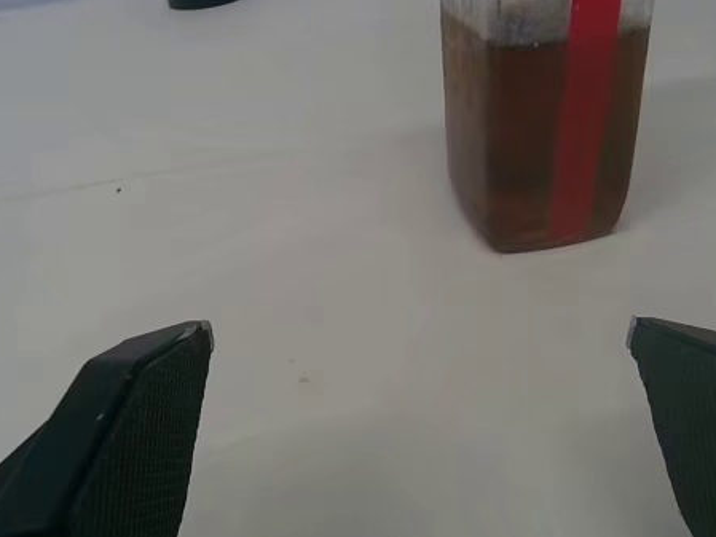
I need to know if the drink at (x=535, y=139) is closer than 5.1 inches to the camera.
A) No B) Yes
A
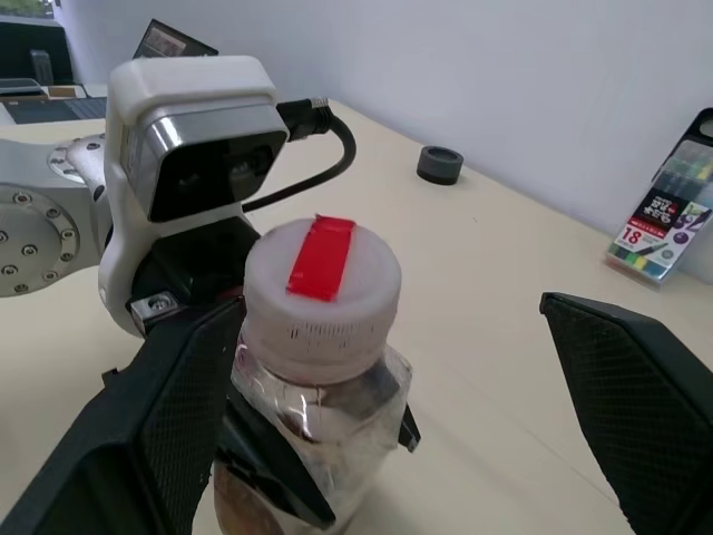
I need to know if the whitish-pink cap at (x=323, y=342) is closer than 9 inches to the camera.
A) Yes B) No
A
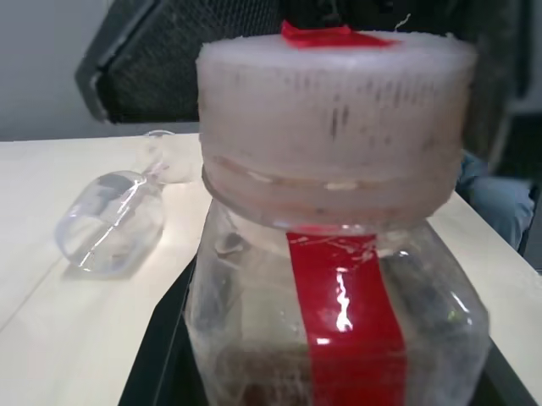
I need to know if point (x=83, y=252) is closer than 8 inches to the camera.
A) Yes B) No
B
